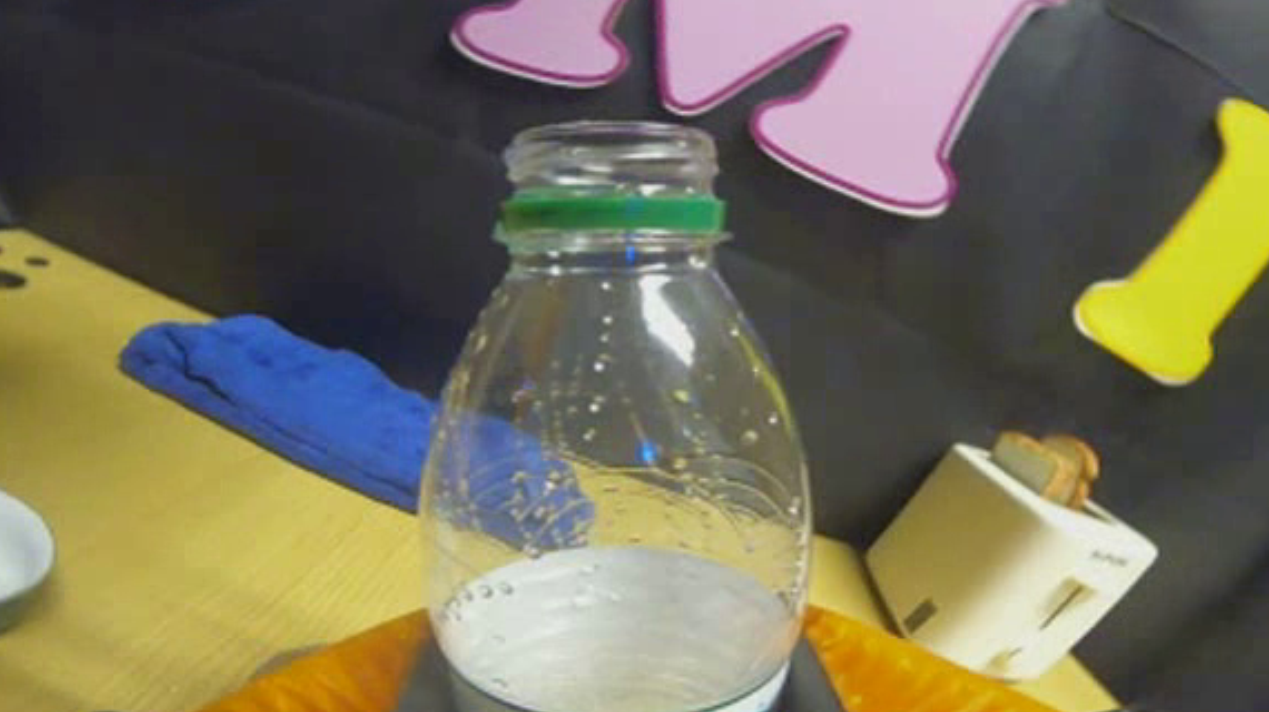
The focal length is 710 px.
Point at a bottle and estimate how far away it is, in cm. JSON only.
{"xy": [617, 477], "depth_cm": 9.8}
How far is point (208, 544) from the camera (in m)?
0.33
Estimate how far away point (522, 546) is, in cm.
10.1
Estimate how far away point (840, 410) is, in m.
0.63
